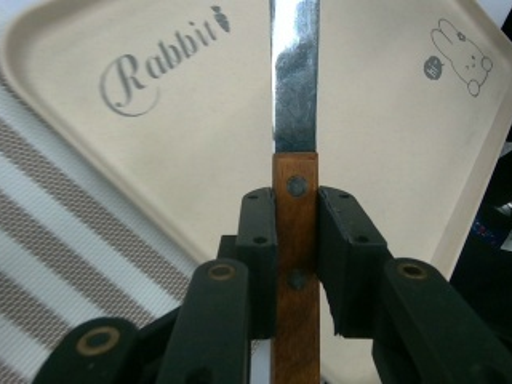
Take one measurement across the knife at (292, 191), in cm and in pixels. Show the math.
Physical size: about 1.1 cm
Edges: (274, 191), (316, 191)
Size in the image = 316 - 274 = 42 px
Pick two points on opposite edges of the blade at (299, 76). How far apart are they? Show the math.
Physical size: about 1.2 cm
Edges: (272, 76), (316, 76)
Size in the image = 316 - 272 = 44 px
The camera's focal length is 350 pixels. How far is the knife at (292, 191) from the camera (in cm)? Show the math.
Depth = focal length * physical size / size in the image = 350 * 1.1 / 42 = 9.2 cm
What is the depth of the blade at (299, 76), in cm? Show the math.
Depth = focal length * physical size / size in the image = 350 * 1.2 / 44 = 9.5 cm
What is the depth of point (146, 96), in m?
0.187
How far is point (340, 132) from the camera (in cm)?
23.7
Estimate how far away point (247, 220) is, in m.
0.081
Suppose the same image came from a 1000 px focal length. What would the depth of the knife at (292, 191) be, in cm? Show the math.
Depth = focal length * physical size / size in the image = 1000 * 1.1 / 42 = 26.2 cm
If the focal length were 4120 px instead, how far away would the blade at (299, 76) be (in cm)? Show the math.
Depth = focal length * physical size / size in the image = 4120 * 1.2 / 44 = 112.4 cm
